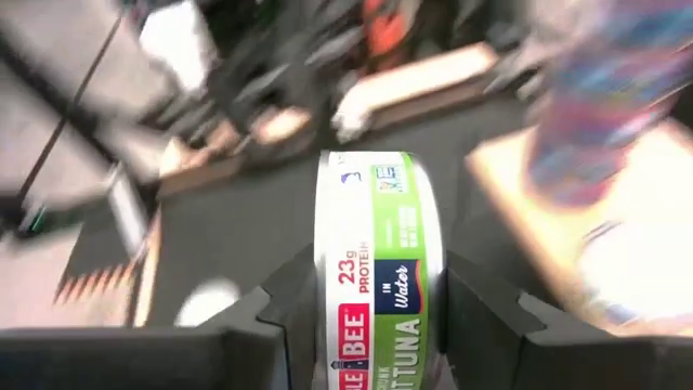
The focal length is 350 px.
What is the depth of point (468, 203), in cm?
53.2
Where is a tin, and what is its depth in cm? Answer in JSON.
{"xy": [379, 239], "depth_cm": 8.7}
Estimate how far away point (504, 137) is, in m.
0.595
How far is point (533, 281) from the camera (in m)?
0.444
